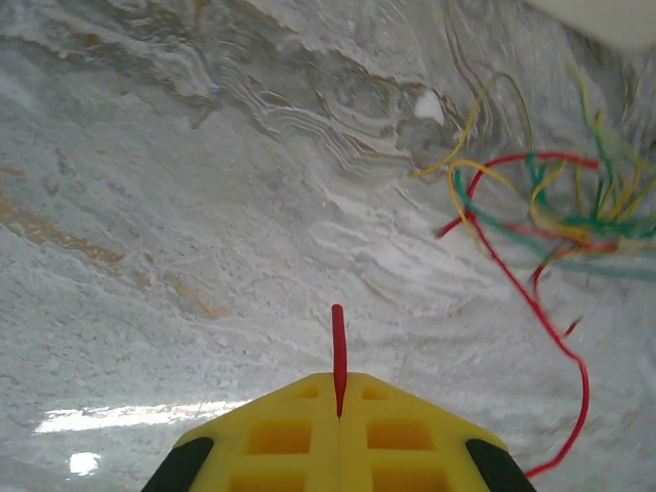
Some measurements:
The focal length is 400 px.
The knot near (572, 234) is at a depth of 12 inches.
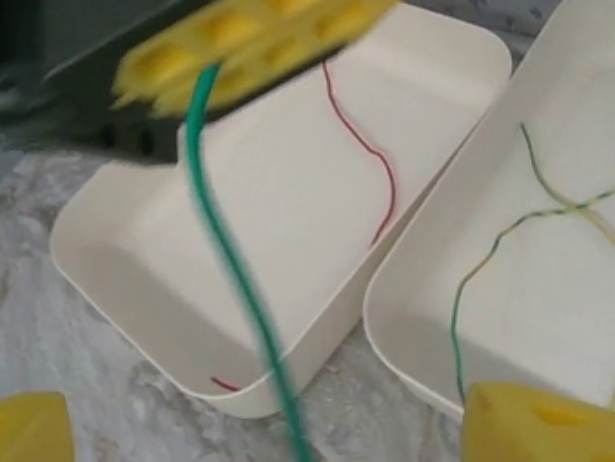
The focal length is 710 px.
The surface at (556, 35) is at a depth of 22 inches.
